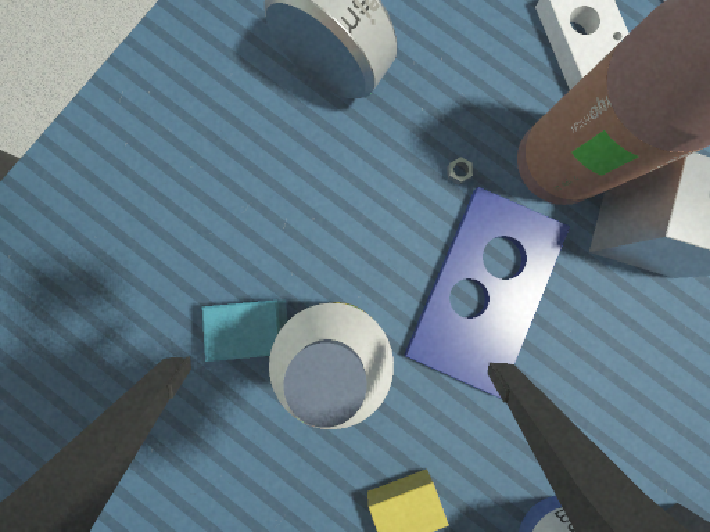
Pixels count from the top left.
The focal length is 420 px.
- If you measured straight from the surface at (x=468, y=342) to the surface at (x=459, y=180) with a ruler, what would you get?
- approx. 11.5 cm
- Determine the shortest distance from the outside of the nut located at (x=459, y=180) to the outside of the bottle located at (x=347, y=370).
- approx. 11.5 cm
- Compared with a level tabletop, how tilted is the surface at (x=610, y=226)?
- approx. 90 deg
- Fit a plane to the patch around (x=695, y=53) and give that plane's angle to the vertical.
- approx. 29 deg
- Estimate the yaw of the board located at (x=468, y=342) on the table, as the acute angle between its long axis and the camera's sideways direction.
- approx. 66 deg
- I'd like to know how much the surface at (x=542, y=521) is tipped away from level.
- approx. 89 deg
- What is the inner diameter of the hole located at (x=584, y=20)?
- approx. 2.2 cm
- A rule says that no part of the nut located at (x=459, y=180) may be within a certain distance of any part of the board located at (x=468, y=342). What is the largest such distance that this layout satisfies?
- approx. 0.9 cm
